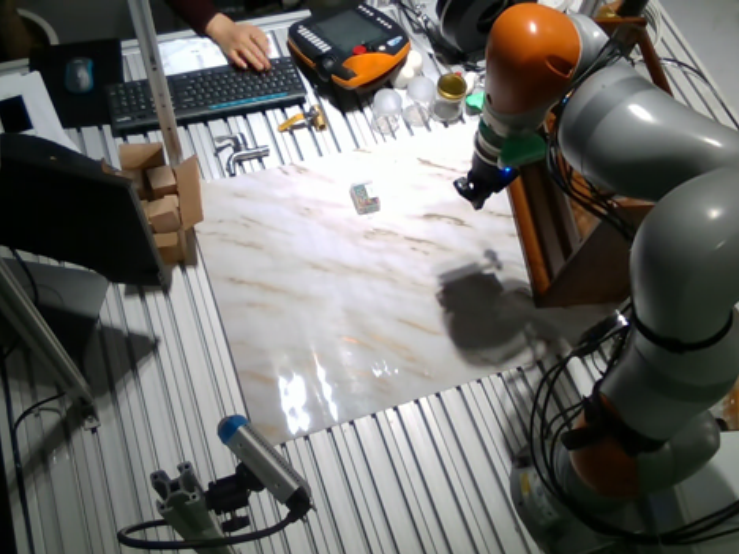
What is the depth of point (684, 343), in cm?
80.1
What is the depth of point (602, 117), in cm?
84.5
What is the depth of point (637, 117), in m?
0.827
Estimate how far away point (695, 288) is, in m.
0.724
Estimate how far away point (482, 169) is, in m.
1.207
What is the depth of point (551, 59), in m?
0.951
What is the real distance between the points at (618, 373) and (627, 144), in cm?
29.9
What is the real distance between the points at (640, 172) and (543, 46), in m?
0.227
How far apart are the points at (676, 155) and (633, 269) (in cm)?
14.6
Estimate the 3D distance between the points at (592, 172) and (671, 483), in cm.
43.7
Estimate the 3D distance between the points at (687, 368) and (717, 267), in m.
0.173
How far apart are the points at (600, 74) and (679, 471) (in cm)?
53.2
